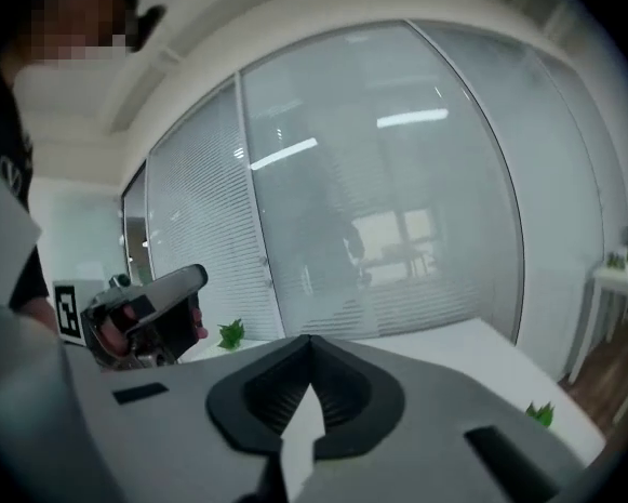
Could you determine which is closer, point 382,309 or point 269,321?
point 382,309

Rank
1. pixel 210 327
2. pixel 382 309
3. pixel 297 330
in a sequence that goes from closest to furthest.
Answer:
pixel 382 309 → pixel 297 330 → pixel 210 327

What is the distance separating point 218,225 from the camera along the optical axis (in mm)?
764

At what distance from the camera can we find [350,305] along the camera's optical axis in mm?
603

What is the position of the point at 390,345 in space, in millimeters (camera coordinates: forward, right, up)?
(490, 269, -324)

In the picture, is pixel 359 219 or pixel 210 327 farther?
pixel 210 327

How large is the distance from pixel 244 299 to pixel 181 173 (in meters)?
0.96

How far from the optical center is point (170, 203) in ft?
2.96

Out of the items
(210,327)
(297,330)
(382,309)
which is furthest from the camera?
(210,327)

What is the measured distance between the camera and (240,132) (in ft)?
2.33

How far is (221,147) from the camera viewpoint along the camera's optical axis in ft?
2.47

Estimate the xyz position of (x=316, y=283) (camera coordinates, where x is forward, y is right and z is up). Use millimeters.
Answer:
(638, 9, -129)

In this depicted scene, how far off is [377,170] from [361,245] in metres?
0.29

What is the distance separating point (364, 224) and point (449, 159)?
431mm

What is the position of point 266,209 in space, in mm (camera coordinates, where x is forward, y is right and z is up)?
(684, -206, 185)

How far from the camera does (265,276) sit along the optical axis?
0.69 meters

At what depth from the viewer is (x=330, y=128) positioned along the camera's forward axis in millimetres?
602

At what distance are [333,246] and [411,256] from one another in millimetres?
288

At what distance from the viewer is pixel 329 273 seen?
2.045 feet

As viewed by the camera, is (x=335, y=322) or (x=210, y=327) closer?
(x=335, y=322)

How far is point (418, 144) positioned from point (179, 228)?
1342 mm

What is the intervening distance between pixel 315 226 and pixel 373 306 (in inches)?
14.94

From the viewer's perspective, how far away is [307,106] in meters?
0.62
